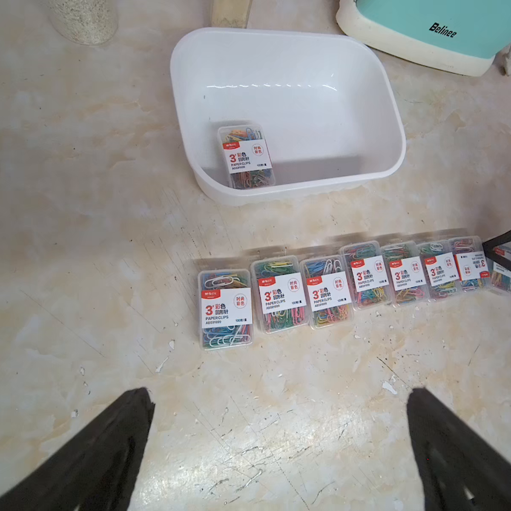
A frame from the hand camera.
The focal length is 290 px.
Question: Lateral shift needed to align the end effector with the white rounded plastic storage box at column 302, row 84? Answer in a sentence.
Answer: To line the gripper up with the white rounded plastic storage box at column 302, row 84, it needs to move 3.9 cm to the right.

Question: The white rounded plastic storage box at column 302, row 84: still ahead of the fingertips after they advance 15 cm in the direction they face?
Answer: yes

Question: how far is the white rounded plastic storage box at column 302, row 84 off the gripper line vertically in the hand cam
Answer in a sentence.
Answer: In the wrist view, the vertical jog that puts the tool tip in line with the white rounded plastic storage box at column 302, row 84 is 9.6 cm up.

